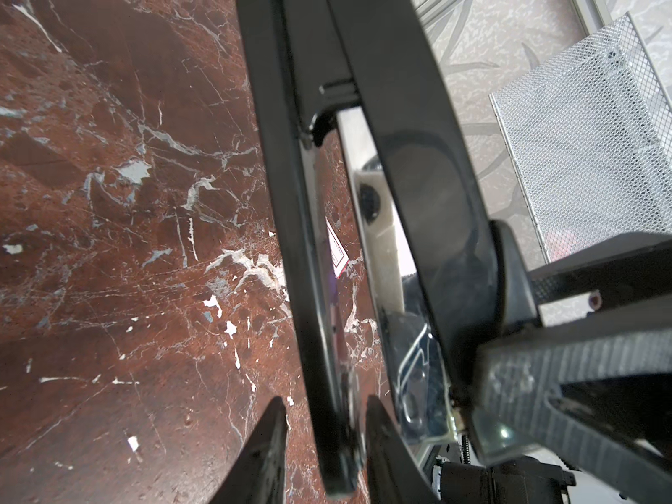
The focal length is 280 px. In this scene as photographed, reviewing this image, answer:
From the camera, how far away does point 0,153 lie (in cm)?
14.0

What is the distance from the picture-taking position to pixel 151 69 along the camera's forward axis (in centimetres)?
21.9

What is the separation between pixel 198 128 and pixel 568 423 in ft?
0.917

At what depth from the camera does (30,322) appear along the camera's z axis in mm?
134

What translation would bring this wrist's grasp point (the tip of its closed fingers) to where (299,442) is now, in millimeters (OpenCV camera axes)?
(-27, 101, 146)

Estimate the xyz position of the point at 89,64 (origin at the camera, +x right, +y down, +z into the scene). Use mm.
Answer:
(-167, -118, 184)

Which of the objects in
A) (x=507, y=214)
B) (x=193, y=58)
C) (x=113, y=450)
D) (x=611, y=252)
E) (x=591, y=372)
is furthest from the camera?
(x=507, y=214)

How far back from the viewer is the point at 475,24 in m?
0.610

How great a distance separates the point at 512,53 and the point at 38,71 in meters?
0.729

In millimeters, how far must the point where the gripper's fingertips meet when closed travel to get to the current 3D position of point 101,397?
135

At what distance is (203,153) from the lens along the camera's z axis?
0.781ft

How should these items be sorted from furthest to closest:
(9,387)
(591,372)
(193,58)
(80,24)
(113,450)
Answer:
(193,58) → (80,24) → (113,450) → (9,387) → (591,372)

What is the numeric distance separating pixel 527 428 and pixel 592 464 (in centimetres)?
1.5

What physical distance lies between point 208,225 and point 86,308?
9.5cm

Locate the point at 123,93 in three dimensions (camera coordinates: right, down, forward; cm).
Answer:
(-15.3, -10.7, 19.7)

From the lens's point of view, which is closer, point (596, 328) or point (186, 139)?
point (596, 328)

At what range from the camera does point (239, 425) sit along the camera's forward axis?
204mm

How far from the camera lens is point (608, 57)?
47.9 cm

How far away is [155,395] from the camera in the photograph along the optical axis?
0.550 ft

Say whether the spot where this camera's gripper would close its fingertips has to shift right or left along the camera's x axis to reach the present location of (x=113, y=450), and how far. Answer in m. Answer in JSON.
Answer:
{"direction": "left", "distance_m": 0.114}

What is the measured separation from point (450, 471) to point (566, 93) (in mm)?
613

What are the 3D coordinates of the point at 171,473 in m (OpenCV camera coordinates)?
(-0.098, 0.122, 0.164)

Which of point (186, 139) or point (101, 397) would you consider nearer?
point (101, 397)

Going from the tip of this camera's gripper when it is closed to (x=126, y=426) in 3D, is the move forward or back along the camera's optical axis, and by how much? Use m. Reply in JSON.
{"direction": "forward", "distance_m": 0.059}

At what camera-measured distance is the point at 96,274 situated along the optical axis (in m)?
0.159

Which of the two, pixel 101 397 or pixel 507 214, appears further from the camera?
pixel 507 214

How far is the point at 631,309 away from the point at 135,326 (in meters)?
0.217
